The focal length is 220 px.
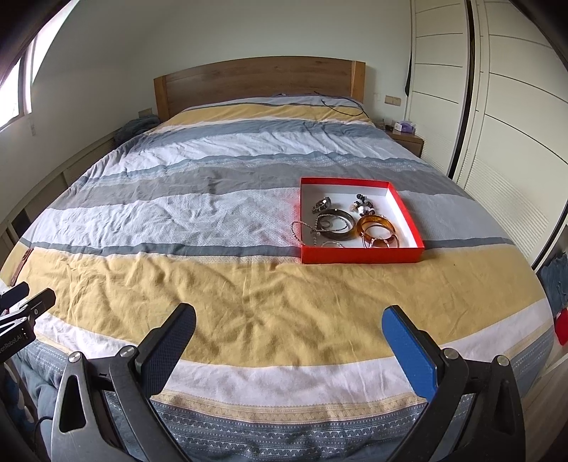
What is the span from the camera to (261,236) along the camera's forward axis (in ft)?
1.250

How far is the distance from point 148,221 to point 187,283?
0.729 feet

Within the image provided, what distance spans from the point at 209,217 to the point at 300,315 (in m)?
0.274

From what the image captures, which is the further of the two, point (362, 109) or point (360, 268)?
point (362, 109)

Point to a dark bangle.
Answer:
(336,233)

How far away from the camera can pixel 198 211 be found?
0.439 m

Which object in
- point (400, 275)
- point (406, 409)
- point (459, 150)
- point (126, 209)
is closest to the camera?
point (406, 409)

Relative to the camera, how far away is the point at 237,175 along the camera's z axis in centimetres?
56.1

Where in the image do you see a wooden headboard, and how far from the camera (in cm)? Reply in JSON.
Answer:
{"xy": [259, 85], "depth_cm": 146.5}

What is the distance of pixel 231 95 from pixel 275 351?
1.917 metres

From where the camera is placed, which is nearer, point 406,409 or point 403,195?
point 406,409

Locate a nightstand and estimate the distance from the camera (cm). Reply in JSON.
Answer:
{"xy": [408, 140], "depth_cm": 148.5}

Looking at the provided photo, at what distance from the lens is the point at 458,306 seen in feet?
0.825

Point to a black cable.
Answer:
[349,115]

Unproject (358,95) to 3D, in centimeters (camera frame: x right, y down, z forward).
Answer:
(59.3, -125.7, 150.8)

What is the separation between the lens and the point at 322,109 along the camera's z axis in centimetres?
129.7

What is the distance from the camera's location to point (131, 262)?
1.058 ft

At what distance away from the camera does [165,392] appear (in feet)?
0.573

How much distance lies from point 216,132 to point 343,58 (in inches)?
51.84

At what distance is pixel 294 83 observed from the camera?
1.468 meters

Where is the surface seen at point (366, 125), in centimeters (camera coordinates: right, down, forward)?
(49.0, -73.6, 117.6)

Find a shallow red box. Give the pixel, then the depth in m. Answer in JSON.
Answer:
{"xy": [362, 257], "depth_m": 0.322}

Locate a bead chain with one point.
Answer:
(297,231)
